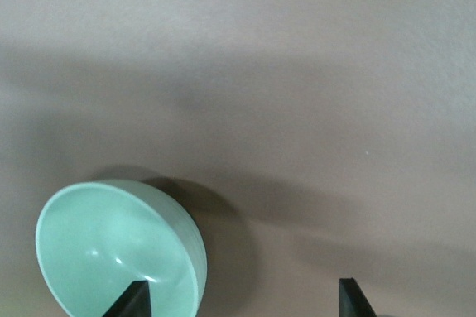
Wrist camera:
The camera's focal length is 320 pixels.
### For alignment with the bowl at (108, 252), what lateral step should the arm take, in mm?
Best guess: 122mm to the left.

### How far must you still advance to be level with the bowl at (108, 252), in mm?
104mm ahead.

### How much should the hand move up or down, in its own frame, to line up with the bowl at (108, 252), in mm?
You'd move 25mm down.

